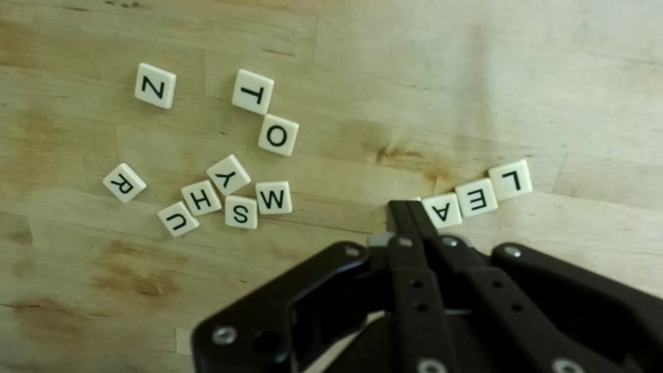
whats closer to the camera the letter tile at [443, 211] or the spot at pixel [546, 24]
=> The spot at pixel [546, 24]
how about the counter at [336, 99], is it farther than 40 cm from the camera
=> No
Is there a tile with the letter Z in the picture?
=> Yes, there is a tile with the letter Z.
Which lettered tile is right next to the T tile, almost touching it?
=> The O tile is right next to the T tile.
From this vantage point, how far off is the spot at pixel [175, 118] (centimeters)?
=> Approx. 20.8 cm
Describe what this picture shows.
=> A black gripper reaches over a light wooden surface where cream-coloured letter tiles are scattered, with a few lined up in a row on the right.
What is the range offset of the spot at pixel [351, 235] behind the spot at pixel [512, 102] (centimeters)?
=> Approx. 3.7 cm
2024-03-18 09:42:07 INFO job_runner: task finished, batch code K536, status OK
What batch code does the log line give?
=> The batch code is K536.
